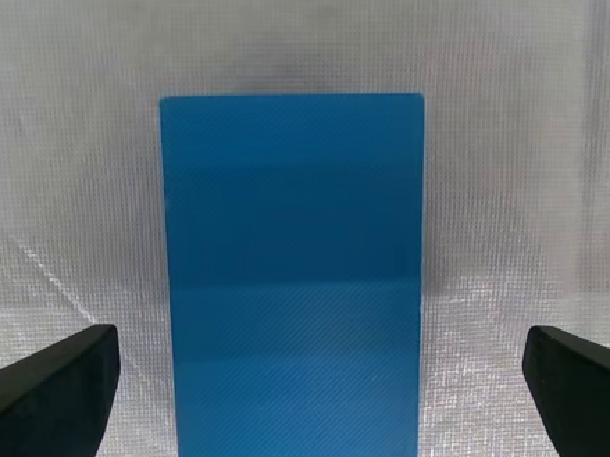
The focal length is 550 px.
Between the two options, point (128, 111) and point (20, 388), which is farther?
point (128, 111)

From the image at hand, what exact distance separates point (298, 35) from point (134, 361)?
8.2cm

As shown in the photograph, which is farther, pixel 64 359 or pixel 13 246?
pixel 13 246

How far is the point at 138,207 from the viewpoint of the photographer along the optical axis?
0.120 m

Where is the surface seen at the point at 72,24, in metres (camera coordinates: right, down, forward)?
(-0.050, -0.044, 0.115)

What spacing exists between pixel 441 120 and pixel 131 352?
8.8cm

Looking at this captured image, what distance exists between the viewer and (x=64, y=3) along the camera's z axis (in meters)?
0.114

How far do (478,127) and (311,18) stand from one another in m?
0.044

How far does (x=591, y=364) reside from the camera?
0.088m

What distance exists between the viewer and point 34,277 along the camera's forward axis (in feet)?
0.391

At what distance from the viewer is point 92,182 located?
11.8 centimetres

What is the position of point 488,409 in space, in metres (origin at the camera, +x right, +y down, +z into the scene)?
(0.045, 0.045, 0.134)

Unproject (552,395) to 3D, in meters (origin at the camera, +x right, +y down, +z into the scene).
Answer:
(0.044, 0.030, 0.097)

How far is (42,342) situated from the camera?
0.396 feet

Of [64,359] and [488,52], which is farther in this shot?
[488,52]

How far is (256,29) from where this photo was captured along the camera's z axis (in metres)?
0.119

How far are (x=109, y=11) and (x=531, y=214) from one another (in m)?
0.104

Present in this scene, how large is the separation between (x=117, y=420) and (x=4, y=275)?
0.043m

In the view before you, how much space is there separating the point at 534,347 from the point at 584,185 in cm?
4.6

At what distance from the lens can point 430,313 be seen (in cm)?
12.9

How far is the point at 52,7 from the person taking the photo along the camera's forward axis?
114 mm
